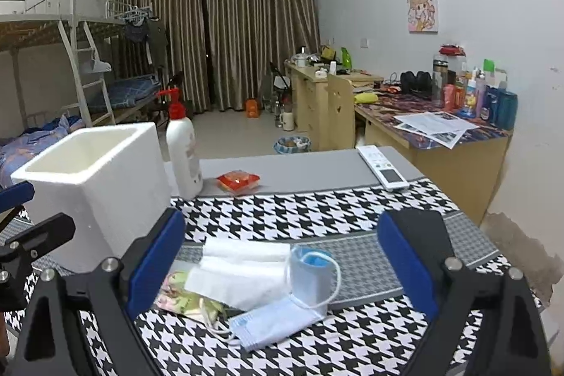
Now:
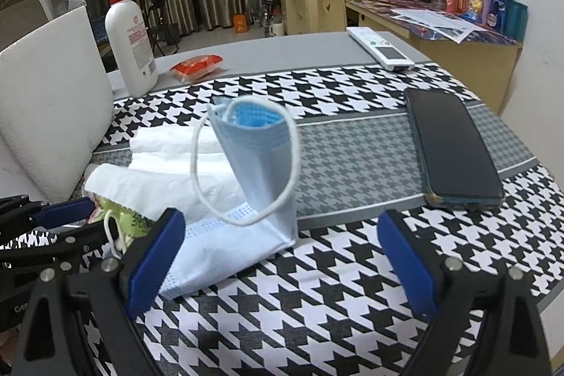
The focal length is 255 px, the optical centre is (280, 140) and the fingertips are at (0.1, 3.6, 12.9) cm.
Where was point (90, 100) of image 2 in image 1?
[158, 204]
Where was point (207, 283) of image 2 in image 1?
[272, 341]
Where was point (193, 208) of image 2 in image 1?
[261, 299]
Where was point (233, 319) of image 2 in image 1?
[288, 360]
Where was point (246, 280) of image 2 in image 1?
[295, 339]
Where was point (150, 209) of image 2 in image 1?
[235, 302]
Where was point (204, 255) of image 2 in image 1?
[270, 326]
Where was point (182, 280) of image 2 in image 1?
[255, 341]
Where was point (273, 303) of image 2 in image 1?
[312, 350]
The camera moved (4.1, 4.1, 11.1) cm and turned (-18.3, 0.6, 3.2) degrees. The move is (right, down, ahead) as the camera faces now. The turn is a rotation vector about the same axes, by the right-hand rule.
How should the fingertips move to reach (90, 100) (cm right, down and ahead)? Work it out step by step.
In image 1: (158, 204)
Lens distortion: too large to triangulate
Depth by eye ≈ 23.2 cm
Right of the camera ≈ -22.0 cm
Down from the camera ≈ -4.6 cm
Offset = (right, down, depth) - fingertips = (-22.0, -4.6, 23.2) - (0.1, 3.6, 12.9) = (-22.1, -8.2, 10.3) cm
Would the fingertips close on that exact spot? no
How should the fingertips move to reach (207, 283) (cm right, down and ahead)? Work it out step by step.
In image 1: (272, 341)
Lens distortion: too large to triangulate
Depth by eye ≈ 12.4 cm
Right of the camera ≈ -4.1 cm
Down from the camera ≈ 8.1 cm
Offset = (right, down, depth) - fingertips = (-4.1, 8.1, 12.4) - (0.1, 3.6, 12.9) = (-4.2, 4.5, -0.5) cm
Would the fingertips close on that exact spot? no
